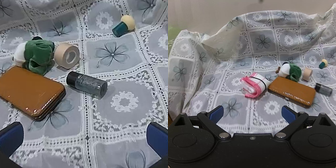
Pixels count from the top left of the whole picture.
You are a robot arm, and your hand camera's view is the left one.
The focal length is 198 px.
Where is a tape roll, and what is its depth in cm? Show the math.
Pixel: (67, 55)
Endpoints: (54, 51), (79, 60)
Size in pixels = √((79 − 54)² + (60 − 51)²) = 27 px
Real size ≈ 5.4 cm
Depth = focal length × real size ÷ size in pixels = 198 × 5.4 ÷ 27 = 39.6 cm
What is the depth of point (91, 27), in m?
0.492
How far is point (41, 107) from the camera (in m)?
0.303
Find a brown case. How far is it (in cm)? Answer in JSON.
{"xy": [29, 93], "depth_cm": 33.2}
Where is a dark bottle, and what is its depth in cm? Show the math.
Pixel: (87, 84)
Endpoints: (66, 77), (106, 90)
Size in pixels = √((106 − 66)² + (90 − 77)²) = 42 px
Real size ≈ 7.1 cm
Depth = focal length × real size ÷ size in pixels = 198 × 7.1 ÷ 42 = 33.5 cm
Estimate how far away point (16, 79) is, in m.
0.366
